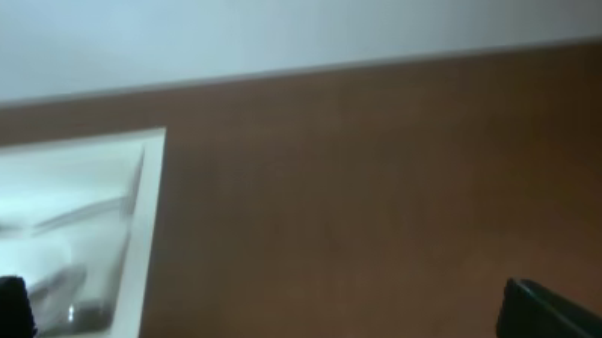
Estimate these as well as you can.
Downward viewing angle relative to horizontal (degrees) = 41
